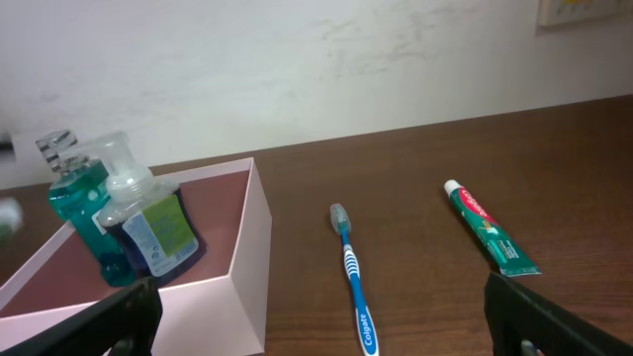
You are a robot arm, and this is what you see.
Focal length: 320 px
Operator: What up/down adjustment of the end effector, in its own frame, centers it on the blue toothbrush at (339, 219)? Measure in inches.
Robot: down: 5.0 in
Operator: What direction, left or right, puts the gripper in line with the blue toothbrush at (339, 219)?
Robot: right
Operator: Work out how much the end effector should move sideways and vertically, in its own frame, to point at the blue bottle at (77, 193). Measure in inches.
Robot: left: 9.1 in and down: 2.8 in
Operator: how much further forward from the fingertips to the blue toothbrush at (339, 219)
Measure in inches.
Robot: 9.7 in
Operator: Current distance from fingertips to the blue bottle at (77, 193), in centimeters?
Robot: 31.6 cm
